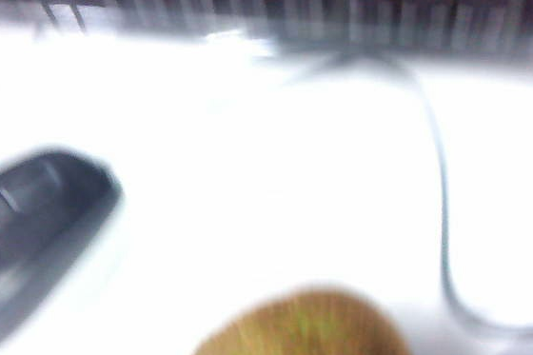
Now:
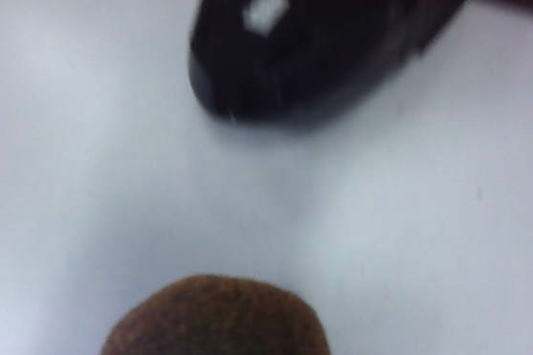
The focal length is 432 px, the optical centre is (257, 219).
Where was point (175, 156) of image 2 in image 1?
out of view
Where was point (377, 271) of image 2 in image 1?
out of view
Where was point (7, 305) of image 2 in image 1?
out of view
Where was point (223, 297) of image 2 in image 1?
on the gripper
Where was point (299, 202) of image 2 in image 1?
out of view
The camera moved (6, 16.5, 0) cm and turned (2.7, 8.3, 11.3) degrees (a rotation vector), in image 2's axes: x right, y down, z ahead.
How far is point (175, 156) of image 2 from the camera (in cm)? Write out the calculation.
Match in image 1: out of view, so can't triangulate
Depth ≈ 15.2 cm
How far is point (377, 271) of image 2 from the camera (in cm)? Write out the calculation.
Match in image 1: out of view, so can't triangulate
Depth ≈ 13.5 cm
